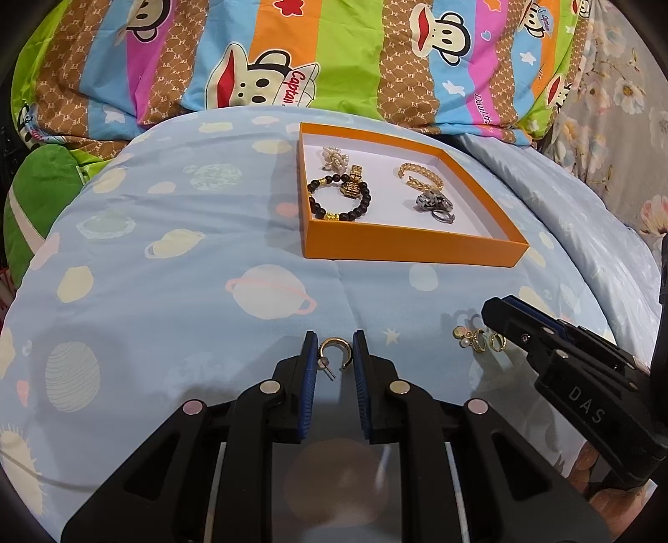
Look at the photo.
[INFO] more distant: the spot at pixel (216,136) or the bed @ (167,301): spot at pixel (216,136)
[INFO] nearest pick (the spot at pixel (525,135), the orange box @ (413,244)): orange box @ (413,244)
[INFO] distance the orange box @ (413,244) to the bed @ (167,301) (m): 0.161
